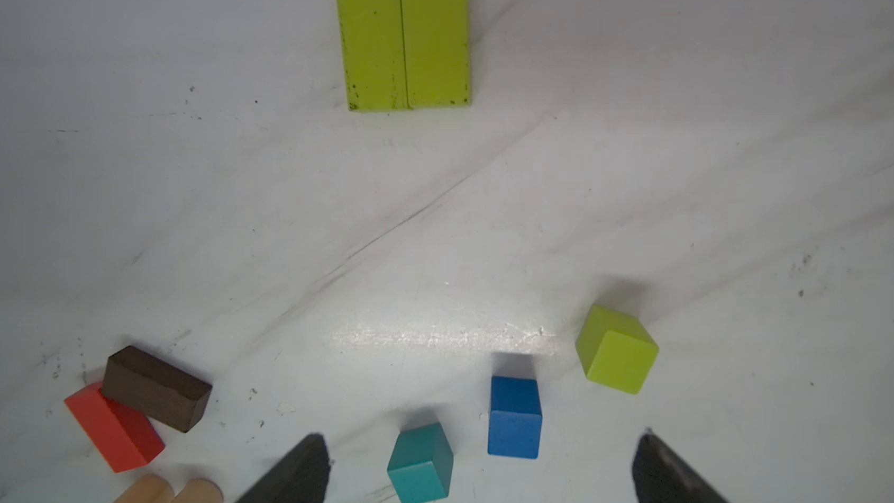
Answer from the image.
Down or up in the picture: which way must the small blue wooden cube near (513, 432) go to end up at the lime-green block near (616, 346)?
up
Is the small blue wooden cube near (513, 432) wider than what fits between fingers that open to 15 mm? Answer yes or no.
yes
